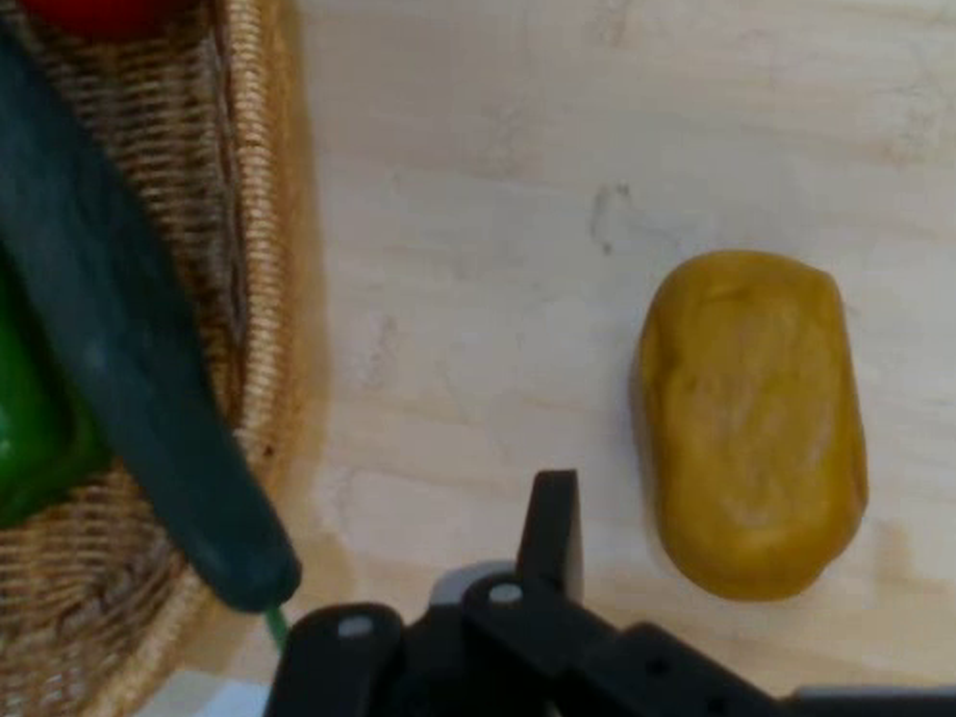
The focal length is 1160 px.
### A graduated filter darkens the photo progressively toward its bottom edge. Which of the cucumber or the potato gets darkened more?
The potato.

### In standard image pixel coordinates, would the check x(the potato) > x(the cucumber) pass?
Yes.

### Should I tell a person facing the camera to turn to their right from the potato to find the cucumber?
Yes.

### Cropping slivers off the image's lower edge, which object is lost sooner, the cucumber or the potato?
The potato.

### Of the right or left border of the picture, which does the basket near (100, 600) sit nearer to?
Left.

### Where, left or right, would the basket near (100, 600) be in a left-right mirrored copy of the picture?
Right.

